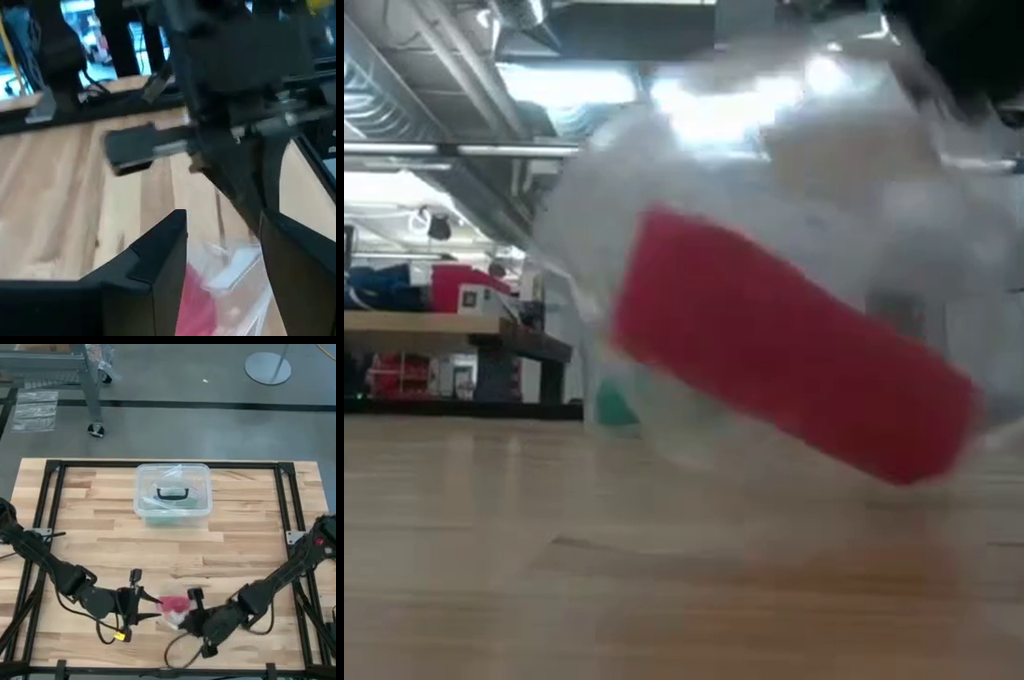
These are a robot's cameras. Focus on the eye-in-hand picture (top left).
Give the depth of point 235,156 relative to the camera. A rough figure will do. Don't use digits.
nineteen centimetres
What is the depth value of the red roll at 199,299? A rough figure will do. Don't use digits.
twenty-eight centimetres
Depth check: which is nearer the camera, point 269,75 or point 96,108?
point 269,75
From point 235,156, how far is point 269,75? A rough figure will do. Don't use digits.
six centimetres
Tell me how far into the scene point 2,111 sits, measured from the camera. A rough figure will do. Don't use digits.
sixty-five centimetres
Compute the depth of point 288,182 in camera coordinates. A rough figure will do. Don't use digits.
thirty-eight centimetres
Is point 246,41 less than 30 centimetres out from the lens? Answer yes or no.
yes
